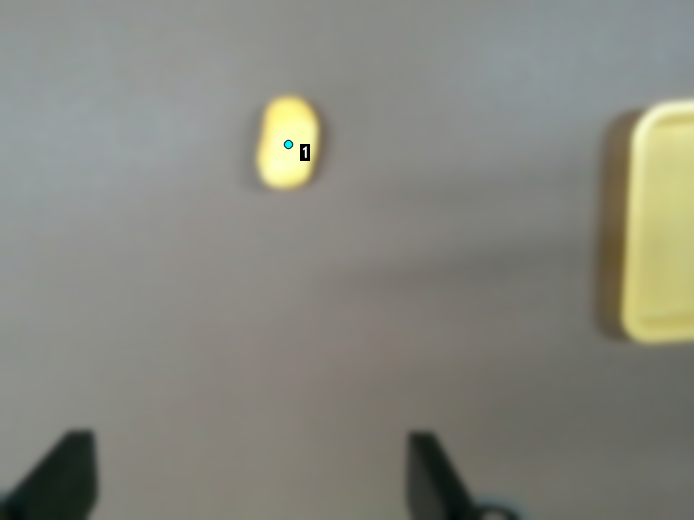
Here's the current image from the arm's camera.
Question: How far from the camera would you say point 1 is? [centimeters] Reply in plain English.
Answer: Along the camera's viewing axis, point 1 is 52.2 cm out.

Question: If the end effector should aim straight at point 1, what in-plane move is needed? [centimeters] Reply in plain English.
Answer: The sideways and vertical offset from the gripper's axis to point 1 is 1.3 cm right and 15.2 cm up.

